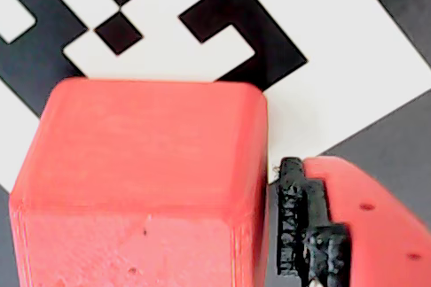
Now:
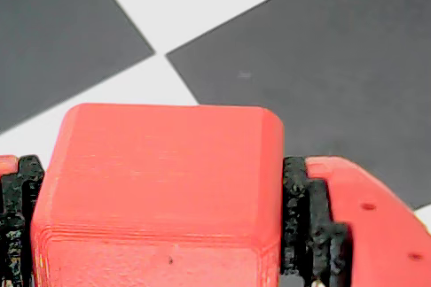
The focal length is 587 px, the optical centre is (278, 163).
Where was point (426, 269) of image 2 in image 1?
on the gripper
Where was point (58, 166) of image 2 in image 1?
moved
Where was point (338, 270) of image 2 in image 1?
on the gripper
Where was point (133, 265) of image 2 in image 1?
moved
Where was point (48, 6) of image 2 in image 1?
out of view
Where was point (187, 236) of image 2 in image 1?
moved
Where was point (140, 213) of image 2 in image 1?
moved
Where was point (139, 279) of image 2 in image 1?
moved
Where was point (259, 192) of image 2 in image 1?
moved
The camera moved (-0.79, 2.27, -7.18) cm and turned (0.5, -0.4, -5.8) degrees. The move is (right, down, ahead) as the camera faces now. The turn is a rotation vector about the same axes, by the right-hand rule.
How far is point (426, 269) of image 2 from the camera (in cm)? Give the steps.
Match in image 1: it moves with the camera, so can't triangulate
Estimated depth ≈ 9.0 cm
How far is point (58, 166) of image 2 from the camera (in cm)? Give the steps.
Match in image 1: it moved, so can't triangulate
Estimated depth ≈ 11.3 cm
